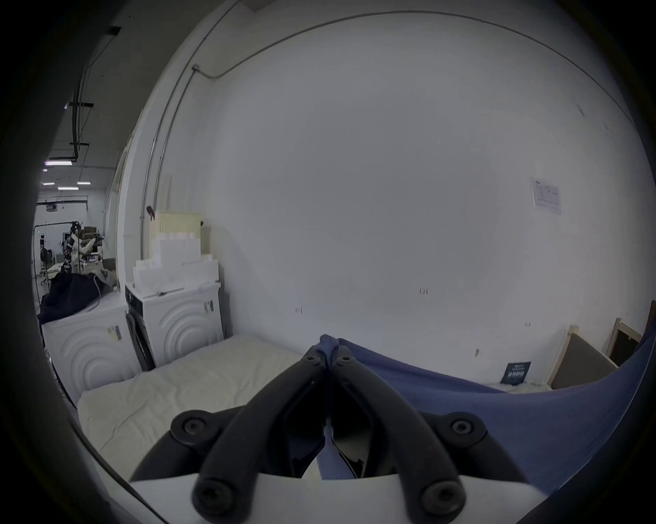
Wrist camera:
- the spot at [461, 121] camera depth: 62.2 centimetres
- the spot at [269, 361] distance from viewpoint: 92.3 centimetres
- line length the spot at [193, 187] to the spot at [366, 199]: 165.1 centimetres
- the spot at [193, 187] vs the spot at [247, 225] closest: the spot at [247, 225]
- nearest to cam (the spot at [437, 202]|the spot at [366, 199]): the spot at [437, 202]
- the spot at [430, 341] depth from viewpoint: 78.6 centimetres
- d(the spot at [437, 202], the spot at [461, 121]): 46.4 centimetres
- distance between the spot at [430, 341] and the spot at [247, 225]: 124.7 centimetres
